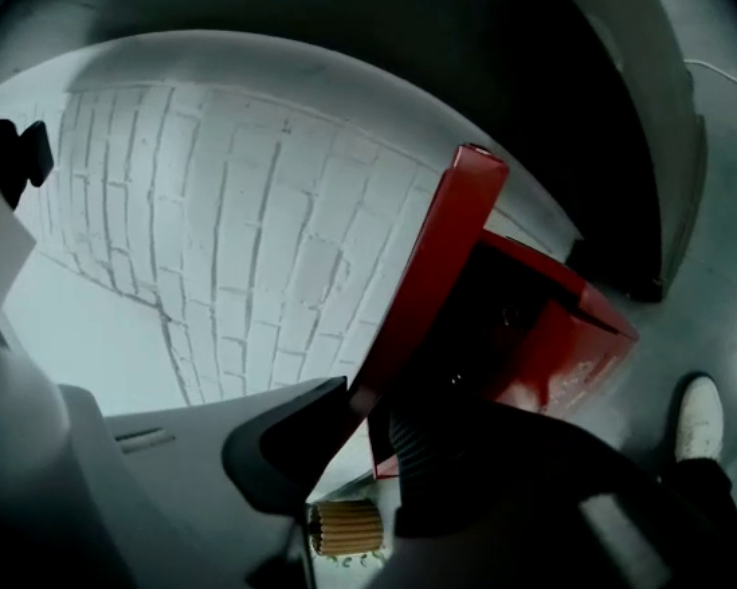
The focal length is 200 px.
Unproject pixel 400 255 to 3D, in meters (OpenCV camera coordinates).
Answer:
(0.050, -0.061, 0.309)

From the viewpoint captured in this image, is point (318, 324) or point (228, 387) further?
point (228, 387)

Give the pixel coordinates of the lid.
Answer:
(440, 252)

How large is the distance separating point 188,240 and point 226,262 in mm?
70

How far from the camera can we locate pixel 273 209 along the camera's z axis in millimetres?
249

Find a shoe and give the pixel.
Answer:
[700, 416]

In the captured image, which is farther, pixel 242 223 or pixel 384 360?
pixel 242 223

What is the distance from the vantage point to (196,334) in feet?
1.100

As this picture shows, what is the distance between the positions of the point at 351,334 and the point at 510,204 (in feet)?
1.196

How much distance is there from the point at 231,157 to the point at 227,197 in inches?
2.14

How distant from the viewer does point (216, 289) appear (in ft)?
0.967

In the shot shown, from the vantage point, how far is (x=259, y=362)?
396 mm

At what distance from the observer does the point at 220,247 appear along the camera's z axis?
262mm

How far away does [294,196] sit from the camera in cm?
24.5

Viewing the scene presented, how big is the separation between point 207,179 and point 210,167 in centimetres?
1.7

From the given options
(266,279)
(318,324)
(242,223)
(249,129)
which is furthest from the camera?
(318,324)

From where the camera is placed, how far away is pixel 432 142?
0.221 meters

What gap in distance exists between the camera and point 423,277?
73 mm

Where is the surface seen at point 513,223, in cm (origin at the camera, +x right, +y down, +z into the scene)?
(24.8, -12.0, 28.9)
